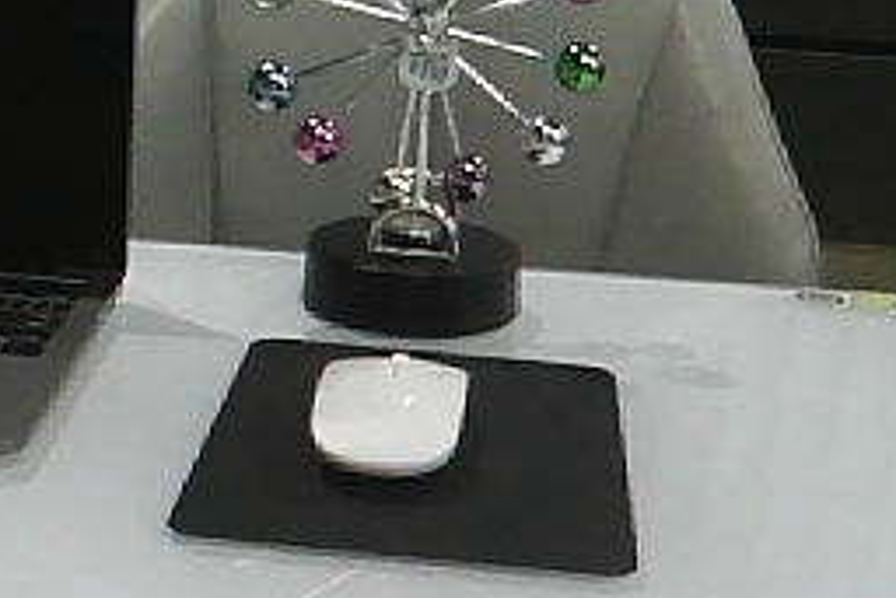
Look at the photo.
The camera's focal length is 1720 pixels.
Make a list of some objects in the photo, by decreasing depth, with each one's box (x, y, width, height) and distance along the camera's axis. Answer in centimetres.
1. black mouse pad: [168, 339, 469, 238], 65.0 cm
2. white computer mouse: [312, 353, 157, 126], 64.5 cm

